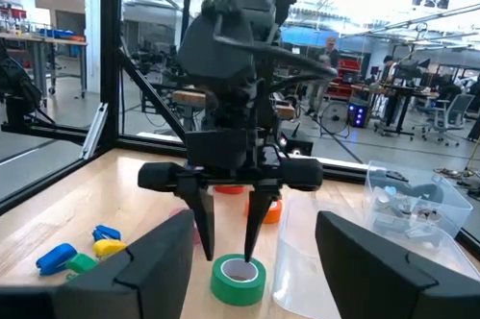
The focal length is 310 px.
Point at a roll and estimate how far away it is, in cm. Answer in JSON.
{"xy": [238, 277], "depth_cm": 35.3}
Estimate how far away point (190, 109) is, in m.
1.919
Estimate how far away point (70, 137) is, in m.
0.770
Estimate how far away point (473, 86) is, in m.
4.468
